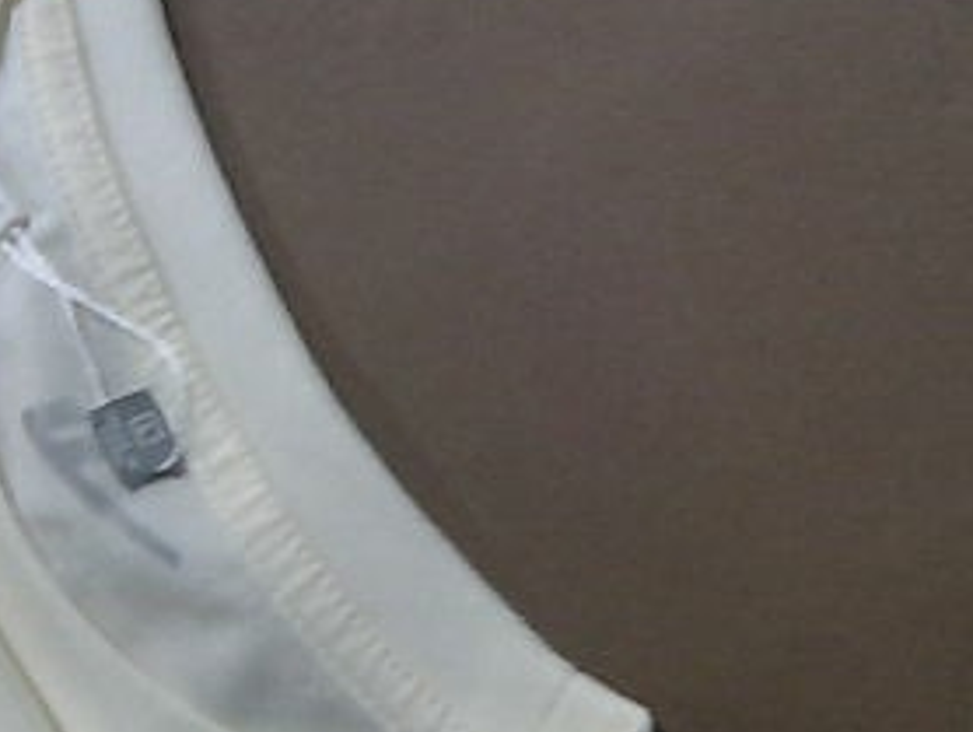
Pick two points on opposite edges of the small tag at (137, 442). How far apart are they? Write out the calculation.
True size ≈ 1.5 cm
Endpoints: (115, 398), (156, 479)
Apparent size = √((156 − 115)² + (479 − 398)²) = 91 px
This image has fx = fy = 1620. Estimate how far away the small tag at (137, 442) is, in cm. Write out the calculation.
Distance from the camera = focal length × true size / apparent size = 1620 × 1.5 / 91 = 26.7 cm
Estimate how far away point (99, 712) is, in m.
0.27
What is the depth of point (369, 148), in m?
0.26
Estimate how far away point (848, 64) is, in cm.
24.0
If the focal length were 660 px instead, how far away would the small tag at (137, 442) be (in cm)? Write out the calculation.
Distance from the camera = focal length × true size / apparent size = 660 × 1.5 / 91 = 10.9 cm
